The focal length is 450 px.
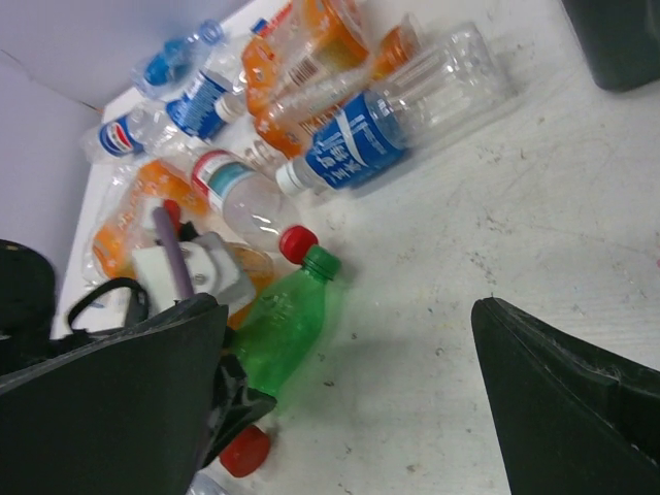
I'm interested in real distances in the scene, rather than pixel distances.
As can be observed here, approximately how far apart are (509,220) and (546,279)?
5.0 cm

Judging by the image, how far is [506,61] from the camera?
0.35 meters

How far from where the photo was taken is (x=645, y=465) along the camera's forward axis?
2.33 inches

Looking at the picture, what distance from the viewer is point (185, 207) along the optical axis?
53.4cm

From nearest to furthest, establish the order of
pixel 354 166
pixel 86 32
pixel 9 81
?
pixel 354 166 → pixel 86 32 → pixel 9 81

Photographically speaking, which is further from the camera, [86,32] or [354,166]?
[86,32]

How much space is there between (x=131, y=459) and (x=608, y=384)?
0.295ft

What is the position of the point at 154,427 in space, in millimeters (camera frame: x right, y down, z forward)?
(-39, 40, 101)

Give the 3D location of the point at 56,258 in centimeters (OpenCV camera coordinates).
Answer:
(-48.9, 1.9, 82.6)

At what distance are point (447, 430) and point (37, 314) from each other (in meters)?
0.25

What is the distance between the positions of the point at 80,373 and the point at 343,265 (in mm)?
322

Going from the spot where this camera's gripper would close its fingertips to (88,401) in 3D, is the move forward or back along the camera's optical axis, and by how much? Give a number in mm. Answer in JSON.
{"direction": "back", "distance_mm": 73}

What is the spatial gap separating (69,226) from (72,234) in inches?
0.63

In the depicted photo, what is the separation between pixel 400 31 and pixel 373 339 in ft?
0.82

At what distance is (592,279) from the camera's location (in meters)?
0.27

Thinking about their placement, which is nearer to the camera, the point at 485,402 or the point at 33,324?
the point at 33,324

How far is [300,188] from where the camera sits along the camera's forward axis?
418 mm

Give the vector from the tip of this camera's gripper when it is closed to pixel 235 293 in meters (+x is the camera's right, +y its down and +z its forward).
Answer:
(-0.056, 0.007, 0.097)

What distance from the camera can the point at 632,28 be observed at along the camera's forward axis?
22.4 cm

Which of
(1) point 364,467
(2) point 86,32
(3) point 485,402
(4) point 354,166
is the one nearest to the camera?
(3) point 485,402

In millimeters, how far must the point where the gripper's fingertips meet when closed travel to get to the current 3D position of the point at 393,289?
214

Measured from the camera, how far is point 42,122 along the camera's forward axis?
853 mm

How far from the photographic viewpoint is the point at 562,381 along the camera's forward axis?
0.08m

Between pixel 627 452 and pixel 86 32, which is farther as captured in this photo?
pixel 86 32

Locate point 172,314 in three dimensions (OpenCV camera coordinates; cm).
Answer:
(-4.1, 1.8, 12.1)

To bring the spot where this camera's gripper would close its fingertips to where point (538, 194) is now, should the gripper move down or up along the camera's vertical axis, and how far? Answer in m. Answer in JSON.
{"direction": "up", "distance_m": 0.055}

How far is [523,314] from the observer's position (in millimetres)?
116
